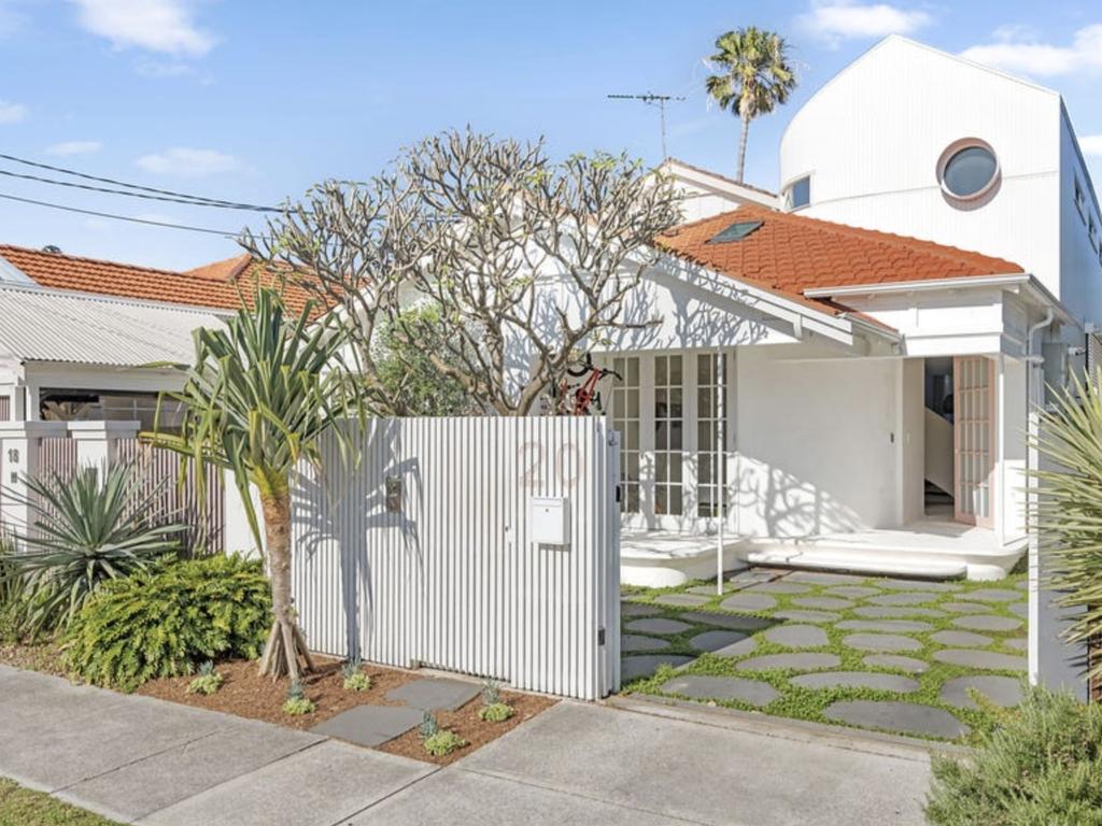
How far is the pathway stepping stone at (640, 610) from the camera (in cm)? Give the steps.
Edges: (621, 610), (659, 610)
Actual size: about 36.7 cm
Apparent size = 659 - 621 = 38 px
Focal length: about 910 px
Distance from the camera = focal length * actual size / apparent size = 910 * 36.7 / 38 = 878.9 cm
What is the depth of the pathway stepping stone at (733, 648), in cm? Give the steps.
Edges: (716, 655), (754, 640)
Actual size: about 33.2 cm
Apparent size = sqrt((754 - 716)^2 + (655 - 640)^2) = 41 px
Distance from the camera = focal length * actual size / apparent size = 910 * 33.2 / 41 = 736.9 cm
